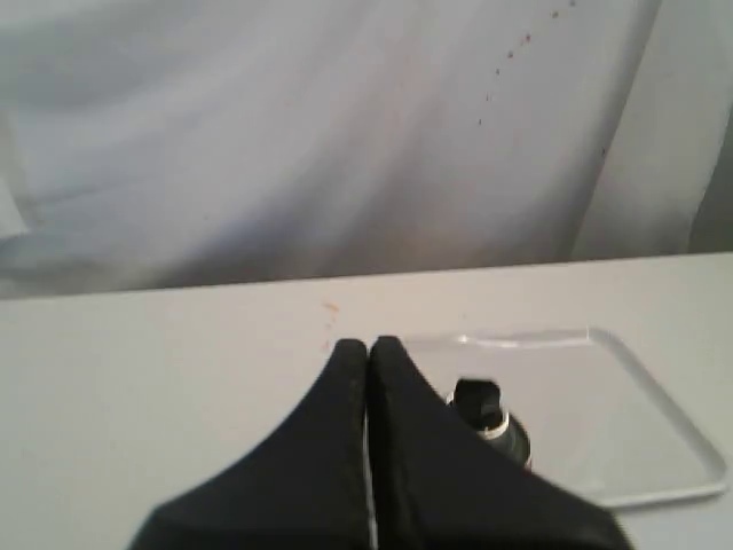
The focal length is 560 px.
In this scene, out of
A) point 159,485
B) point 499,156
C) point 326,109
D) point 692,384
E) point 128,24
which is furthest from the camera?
point 499,156

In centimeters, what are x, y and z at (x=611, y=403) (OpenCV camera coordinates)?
(20.8, 13.0, 48.0)

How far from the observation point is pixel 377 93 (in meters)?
0.683

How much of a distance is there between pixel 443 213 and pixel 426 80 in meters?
0.187

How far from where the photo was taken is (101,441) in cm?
43.0

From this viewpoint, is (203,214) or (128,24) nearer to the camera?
(128,24)

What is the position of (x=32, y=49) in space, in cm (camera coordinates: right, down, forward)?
(-34.9, -21.0, 59.8)

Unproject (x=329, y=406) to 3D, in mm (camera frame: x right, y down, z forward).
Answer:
(-6, 25, 91)

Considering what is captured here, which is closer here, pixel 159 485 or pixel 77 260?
pixel 159 485

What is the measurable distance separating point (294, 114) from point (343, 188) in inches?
4.54

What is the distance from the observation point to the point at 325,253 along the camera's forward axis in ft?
2.539

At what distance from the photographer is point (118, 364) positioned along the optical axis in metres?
0.504

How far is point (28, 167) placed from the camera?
0.655 m

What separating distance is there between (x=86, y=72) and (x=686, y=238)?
820mm

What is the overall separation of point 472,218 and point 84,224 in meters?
0.508

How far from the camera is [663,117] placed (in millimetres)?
754

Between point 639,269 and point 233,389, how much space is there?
0.486 metres

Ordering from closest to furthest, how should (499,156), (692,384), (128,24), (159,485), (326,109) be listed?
(159,485) < (692,384) < (128,24) < (326,109) < (499,156)

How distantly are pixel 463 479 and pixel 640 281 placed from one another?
0.656m

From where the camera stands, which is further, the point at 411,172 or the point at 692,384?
the point at 411,172

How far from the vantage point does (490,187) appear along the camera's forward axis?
0.782 m

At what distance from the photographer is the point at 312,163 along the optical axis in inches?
27.66

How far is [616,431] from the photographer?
17.87 inches
